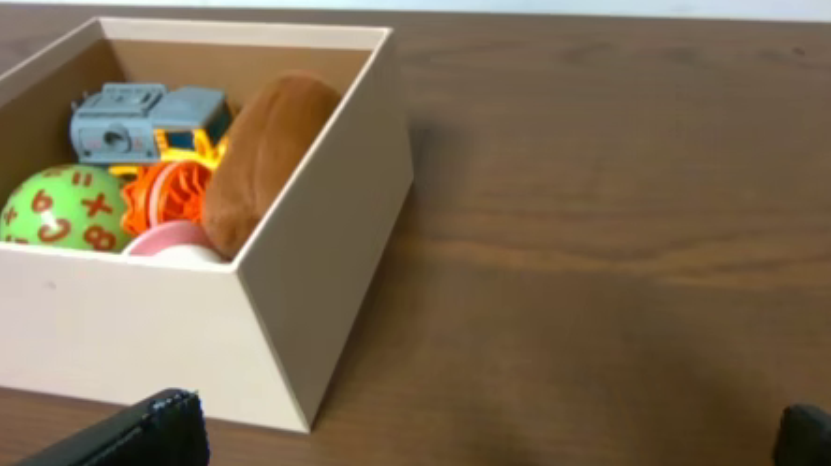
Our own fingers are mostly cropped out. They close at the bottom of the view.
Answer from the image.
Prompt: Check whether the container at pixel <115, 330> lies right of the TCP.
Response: no

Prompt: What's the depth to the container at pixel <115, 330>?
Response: approx. 0.235 m

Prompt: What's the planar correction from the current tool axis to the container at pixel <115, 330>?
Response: left: 0.145 m, down: 0.064 m

